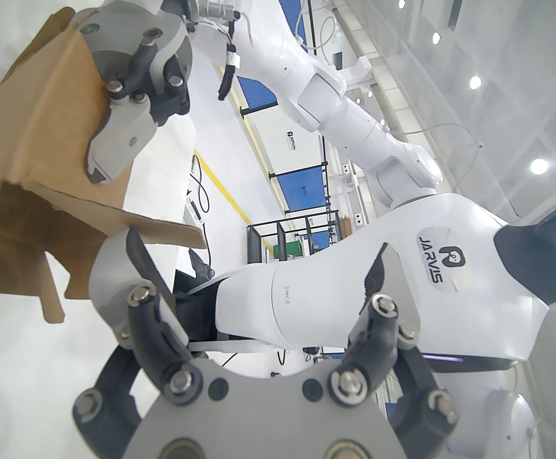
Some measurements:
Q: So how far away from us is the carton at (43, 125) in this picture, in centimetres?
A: ~7.5 cm
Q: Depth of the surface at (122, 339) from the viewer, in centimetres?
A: ~7.5 cm
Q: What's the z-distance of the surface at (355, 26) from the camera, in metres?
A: ~4.664 m
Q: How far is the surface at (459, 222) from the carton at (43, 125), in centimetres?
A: ~45.9 cm
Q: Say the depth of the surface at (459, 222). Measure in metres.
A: ~0.341 m
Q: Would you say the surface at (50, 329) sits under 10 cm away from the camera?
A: No
